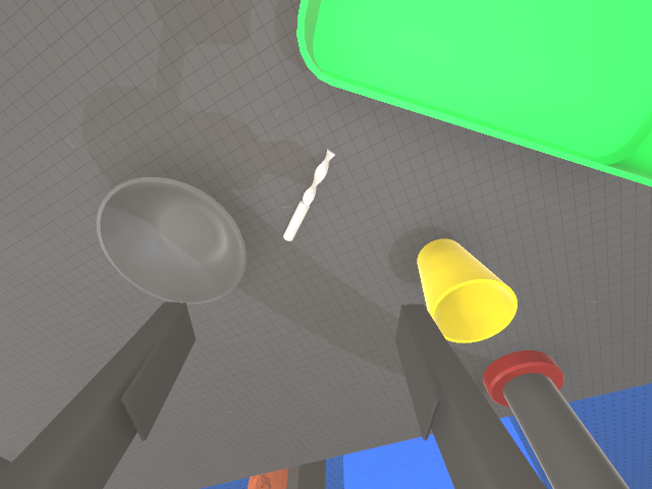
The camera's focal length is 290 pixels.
### Work out how far the bowl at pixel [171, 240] is from the camera's viewpoint.
[1] 0.154m
[2] 1.026m
[3] 0.546m
[4] 0.290m
4

### Compute the lateral displacement of the bowl from the center of the fingertips.
[1] left: 0.139m
[2] right: 0.139m
1

### In the direction the gripper is pointing, how far off is the drill bit?
[1] 0.284m
[2] 0.161m
2

